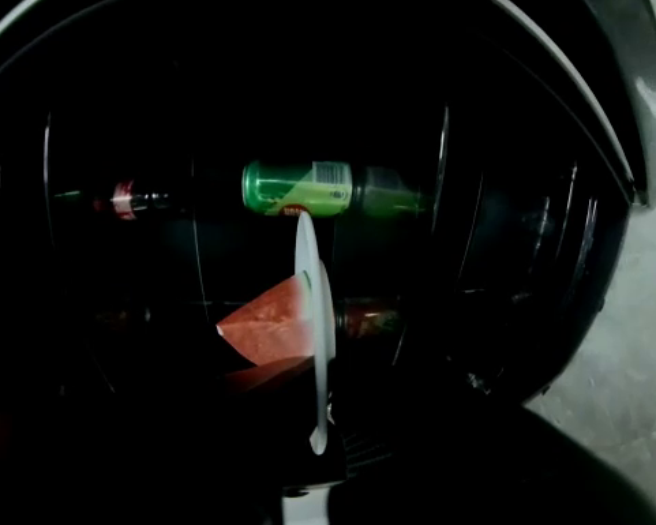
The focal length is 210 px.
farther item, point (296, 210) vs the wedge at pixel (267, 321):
point (296, 210)
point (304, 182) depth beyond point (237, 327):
5.2 centimeters
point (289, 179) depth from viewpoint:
17.1 centimeters
